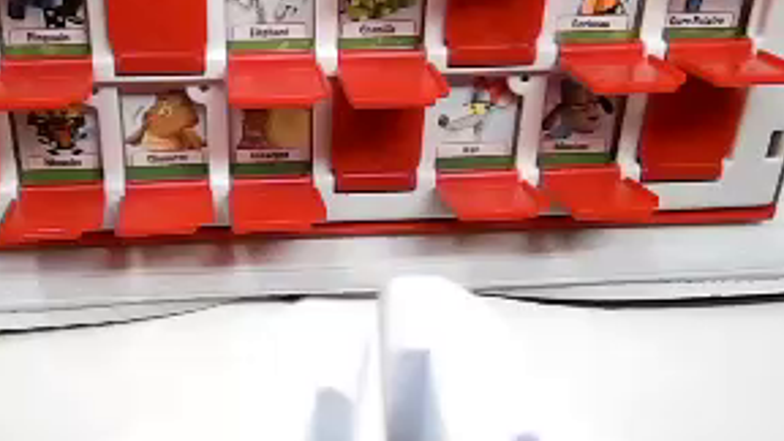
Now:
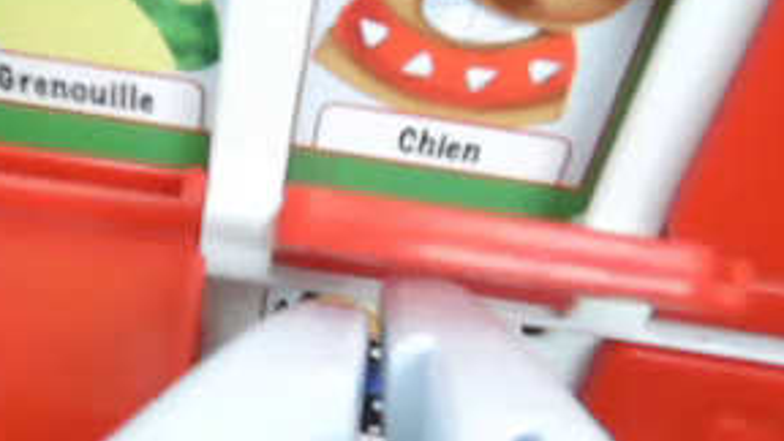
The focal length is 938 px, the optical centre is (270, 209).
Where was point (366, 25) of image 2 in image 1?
out of view
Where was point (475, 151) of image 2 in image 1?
out of view
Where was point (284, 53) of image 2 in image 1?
out of view
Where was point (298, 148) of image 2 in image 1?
out of view
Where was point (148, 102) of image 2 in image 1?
out of view
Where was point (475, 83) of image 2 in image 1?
out of view
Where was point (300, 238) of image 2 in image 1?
out of view
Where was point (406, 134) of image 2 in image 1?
out of view
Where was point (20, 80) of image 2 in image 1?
out of view
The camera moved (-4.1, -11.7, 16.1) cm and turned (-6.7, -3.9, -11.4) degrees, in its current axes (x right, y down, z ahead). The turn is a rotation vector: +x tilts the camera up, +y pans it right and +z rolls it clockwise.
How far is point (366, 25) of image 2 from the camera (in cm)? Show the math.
Same point in image 1: out of view, so can't triangulate
Depth ≈ 7.5 cm
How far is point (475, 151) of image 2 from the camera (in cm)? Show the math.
Same point in image 1: out of view, so can't triangulate
Depth ≈ 8.0 cm
